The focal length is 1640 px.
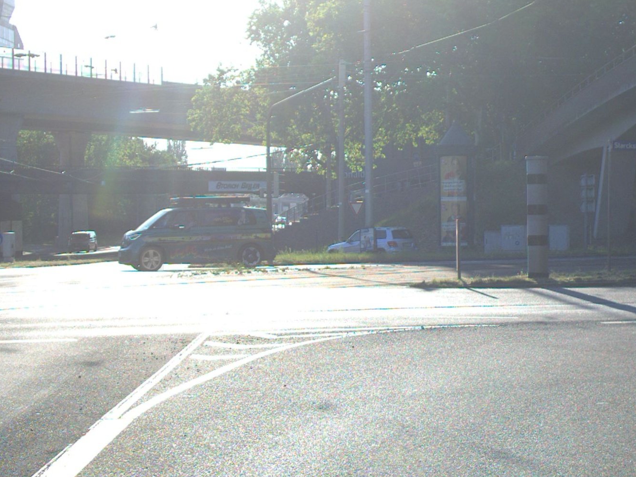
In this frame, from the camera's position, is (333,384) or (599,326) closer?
(333,384)

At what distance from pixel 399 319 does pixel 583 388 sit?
8.66 m

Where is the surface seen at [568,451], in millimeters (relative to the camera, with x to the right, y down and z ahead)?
(1629, 1380, 10645)

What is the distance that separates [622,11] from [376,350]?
61.5 metres

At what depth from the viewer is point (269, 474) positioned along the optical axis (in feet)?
31.6

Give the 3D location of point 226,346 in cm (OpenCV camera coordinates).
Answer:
(-103, 122, 1869)

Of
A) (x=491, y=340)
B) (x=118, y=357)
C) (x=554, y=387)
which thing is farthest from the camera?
(x=491, y=340)

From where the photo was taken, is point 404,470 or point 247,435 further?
point 247,435

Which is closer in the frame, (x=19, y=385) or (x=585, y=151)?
(x=19, y=385)

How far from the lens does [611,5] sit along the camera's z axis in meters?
73.0

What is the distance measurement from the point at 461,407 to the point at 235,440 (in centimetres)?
257

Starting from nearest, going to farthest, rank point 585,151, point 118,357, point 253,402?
point 253,402 → point 118,357 → point 585,151

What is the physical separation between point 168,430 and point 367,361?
557 cm

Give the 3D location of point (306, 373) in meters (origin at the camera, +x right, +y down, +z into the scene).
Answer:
(-0.11, 1.27, 15.55)

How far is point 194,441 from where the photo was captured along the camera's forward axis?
36.1 ft

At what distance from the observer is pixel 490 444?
35.8ft

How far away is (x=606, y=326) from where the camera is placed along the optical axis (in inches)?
854

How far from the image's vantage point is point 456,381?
14898 millimetres

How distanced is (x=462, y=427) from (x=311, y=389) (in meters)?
2.75

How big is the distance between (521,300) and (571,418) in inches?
589

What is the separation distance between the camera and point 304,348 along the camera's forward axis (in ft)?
60.3

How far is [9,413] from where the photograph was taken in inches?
500

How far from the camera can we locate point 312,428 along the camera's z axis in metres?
11.5
